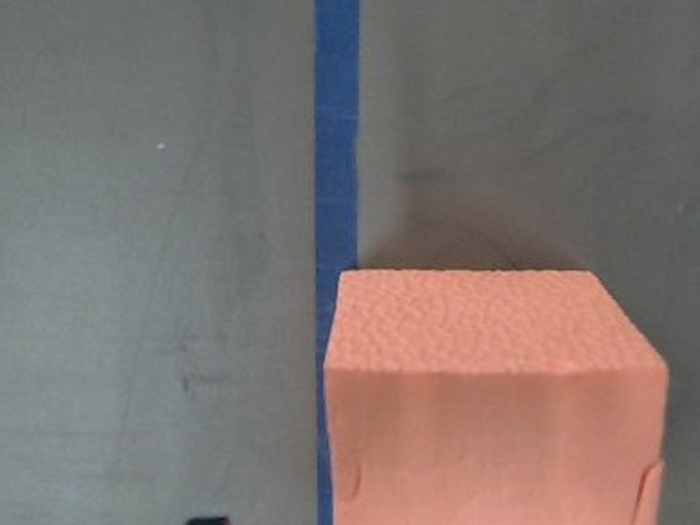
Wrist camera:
Give me the range from the camera to the surface at (558, 168).
A: 9cm
B: 19cm
B
Estimate depth: the surface at (217, 287).
A: 6cm
B: 20cm
C: 36cm
D: 11cm
B
Estimate how far from the lens the surface at (145, 215) is.
A: 12cm
B: 32cm
C: 20cm
C
